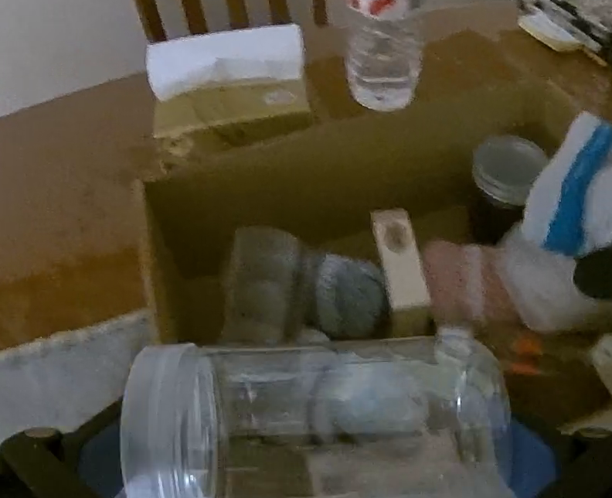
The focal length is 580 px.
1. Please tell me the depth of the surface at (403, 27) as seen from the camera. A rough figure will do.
0.46 m
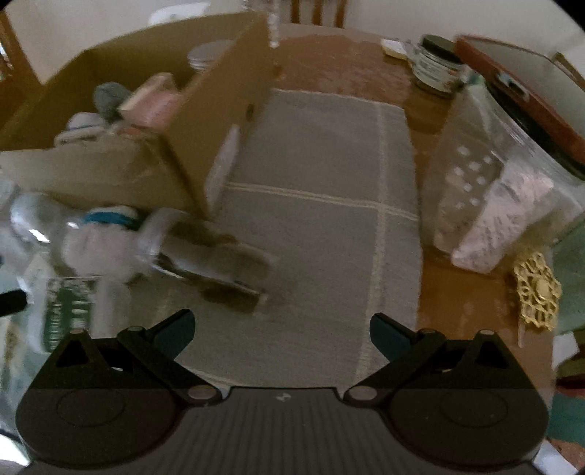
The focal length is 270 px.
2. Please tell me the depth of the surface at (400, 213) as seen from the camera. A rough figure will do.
0.21 m
